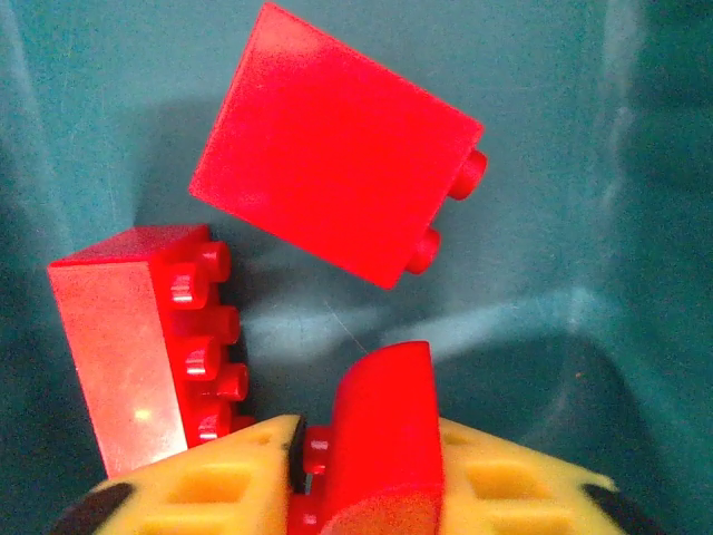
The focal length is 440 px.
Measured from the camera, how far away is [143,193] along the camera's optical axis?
0.104 m

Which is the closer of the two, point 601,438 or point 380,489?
point 380,489

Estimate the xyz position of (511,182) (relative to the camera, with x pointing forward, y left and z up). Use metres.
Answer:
(0.102, -0.036, 0.021)

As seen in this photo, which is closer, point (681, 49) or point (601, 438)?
point (681, 49)

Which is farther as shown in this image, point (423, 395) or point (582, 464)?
point (582, 464)

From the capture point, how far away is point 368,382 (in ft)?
0.269

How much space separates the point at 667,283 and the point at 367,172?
2.65 inches

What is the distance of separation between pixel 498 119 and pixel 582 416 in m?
0.080

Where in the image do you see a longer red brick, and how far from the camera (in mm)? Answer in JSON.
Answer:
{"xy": [123, 346], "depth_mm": 82}

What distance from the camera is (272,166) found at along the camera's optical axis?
0.071 meters

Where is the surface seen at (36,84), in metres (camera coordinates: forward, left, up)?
(0.097, 0.072, 0.042)

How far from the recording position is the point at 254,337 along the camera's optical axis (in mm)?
116

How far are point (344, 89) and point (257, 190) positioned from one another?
0.021m

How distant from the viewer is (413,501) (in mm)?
61

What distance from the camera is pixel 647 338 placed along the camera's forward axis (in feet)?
0.312

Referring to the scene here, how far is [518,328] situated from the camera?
0.114 meters

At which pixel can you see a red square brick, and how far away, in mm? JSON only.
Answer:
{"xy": [335, 183], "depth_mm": 71}

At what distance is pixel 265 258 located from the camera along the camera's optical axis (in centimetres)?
10.9

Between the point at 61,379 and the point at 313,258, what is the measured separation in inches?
2.88
